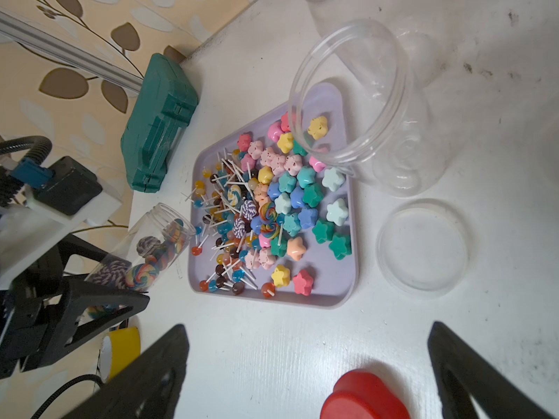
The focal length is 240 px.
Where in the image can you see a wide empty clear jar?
(371, 109)

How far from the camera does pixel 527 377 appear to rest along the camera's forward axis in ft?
0.430

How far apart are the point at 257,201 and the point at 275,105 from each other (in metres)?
0.126

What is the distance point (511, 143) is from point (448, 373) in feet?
0.509

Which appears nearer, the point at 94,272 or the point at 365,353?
the point at 365,353

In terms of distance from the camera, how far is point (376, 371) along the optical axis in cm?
19.3

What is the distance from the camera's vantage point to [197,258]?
0.409m

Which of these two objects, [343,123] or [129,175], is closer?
[343,123]

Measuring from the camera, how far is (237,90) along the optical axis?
1.281ft

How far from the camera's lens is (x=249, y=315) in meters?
0.311

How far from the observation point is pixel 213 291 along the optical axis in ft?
1.193

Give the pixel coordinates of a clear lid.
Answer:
(421, 250)

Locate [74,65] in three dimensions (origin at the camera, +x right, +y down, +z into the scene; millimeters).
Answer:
(-522, -345, 653)

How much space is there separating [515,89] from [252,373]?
36.2 centimetres

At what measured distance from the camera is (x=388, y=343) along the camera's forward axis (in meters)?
0.189

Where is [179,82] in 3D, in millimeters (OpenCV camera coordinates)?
(-191, -228, 470)

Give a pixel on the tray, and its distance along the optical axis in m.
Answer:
(339, 289), 0.225 m

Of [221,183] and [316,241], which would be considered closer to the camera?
[316,241]

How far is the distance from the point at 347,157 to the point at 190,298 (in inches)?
15.20

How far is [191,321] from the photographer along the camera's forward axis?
40.8 centimetres
